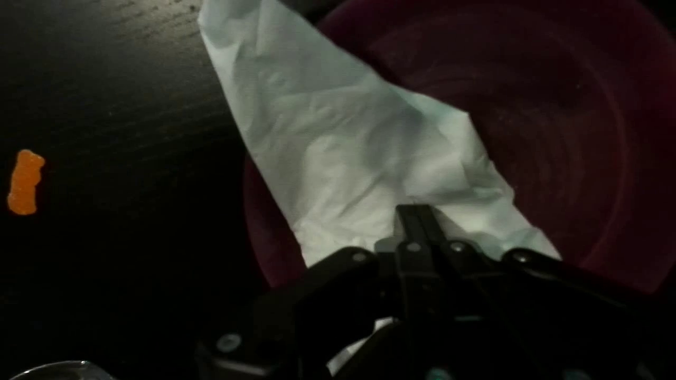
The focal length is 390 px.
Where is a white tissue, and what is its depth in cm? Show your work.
Position in the image: (338, 137)
Endpoints: (274, 200), (431, 97)
Apparent size = sqrt((431 - 274)**2 + (200 - 97)**2) = 188 px
Actual size ~ 8.0 cm
Distance = focal length * actual size / apparent size = 390 * 8.0 / 188 = 16.6 cm
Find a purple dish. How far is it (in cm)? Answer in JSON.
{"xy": [543, 131], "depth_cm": 16.8}
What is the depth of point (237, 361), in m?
0.082
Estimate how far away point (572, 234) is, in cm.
18.0
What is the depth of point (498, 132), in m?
0.169
